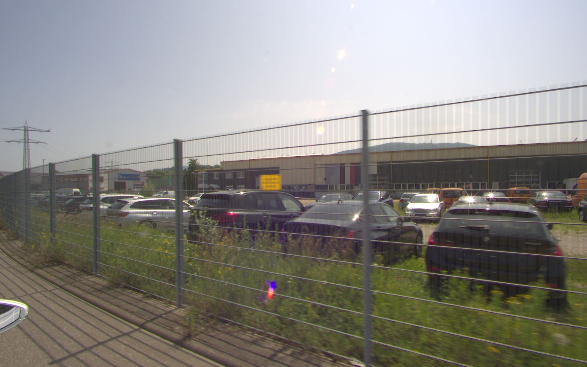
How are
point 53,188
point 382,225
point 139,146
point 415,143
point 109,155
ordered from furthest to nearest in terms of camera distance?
point 53,188, point 109,155, point 139,146, point 382,225, point 415,143

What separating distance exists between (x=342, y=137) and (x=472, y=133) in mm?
931

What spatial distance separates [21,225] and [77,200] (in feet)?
18.2

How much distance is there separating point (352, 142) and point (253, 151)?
111cm

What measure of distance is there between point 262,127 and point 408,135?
1.40 metres

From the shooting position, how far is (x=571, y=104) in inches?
70.7

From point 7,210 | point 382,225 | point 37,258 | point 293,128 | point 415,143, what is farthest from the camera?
point 7,210

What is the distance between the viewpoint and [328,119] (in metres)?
2.65

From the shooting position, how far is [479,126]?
2029 millimetres

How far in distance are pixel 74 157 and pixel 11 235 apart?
6.84 metres

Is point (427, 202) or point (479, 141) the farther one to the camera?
point (427, 202)

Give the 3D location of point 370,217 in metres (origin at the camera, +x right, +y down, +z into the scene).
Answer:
(0.62, 0.22, 2.44)

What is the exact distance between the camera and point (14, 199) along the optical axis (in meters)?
10.5

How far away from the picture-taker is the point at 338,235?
4545mm

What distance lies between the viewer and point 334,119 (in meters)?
2.59

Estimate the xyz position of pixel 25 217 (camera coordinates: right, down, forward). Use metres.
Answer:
(-7.72, 0.79, 8.62)

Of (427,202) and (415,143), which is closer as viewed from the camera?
(415,143)

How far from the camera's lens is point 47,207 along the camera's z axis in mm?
7108

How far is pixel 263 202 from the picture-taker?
120 inches

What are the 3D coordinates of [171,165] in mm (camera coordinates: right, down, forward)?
(-1558, -287, 3820)

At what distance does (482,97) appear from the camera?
199 centimetres

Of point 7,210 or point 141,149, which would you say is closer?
point 141,149

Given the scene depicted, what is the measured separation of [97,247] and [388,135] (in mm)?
5283
